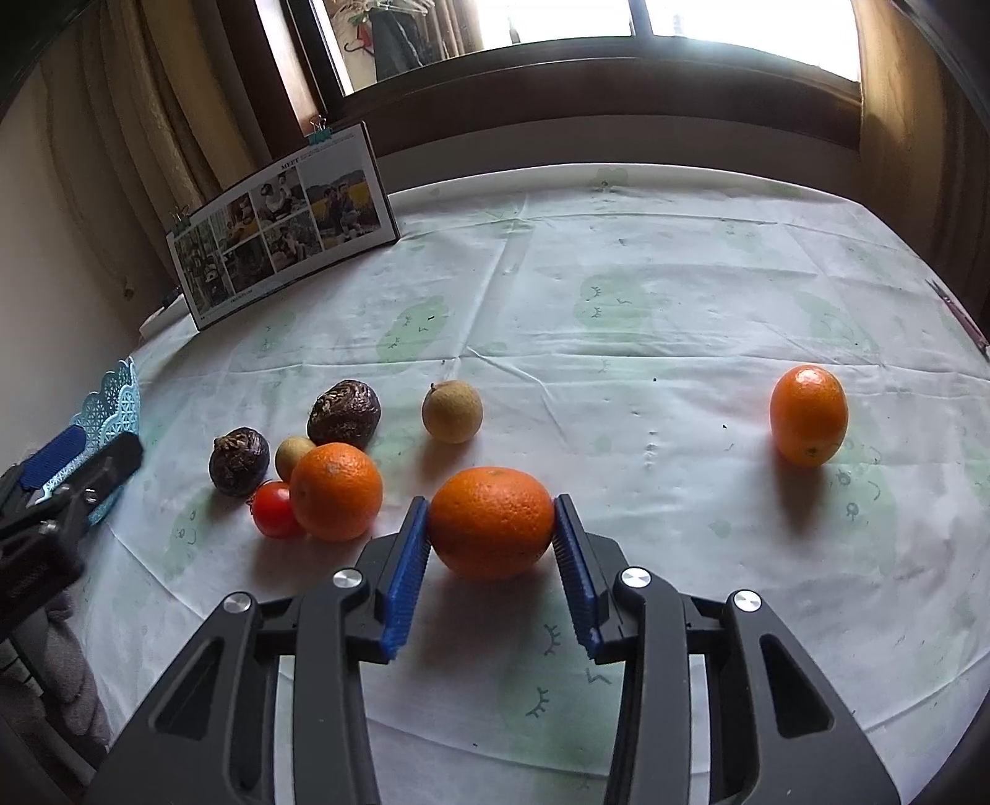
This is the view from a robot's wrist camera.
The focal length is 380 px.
A bar sliding in from the left side of the image would reach which one last, the orange fruit seen at x=489, y=521 or the large orange seen at x=335, y=487?
=> the orange fruit
If a reach ended at the orange fruit seen at x=489, y=521 instead of the large orange seen at x=335, y=487, which way must the arm go to fix it, left or right?
=> left
Suppose a fan blew on the red tomato seen at x=273, y=515 from the side that faces the centre of the picture. Which way would it get pushed, right or left?
=> left
If you stood beside the camera facing the same way as the lens, which side is the red tomato seen at x=273, y=515 on, right or left?
=> left
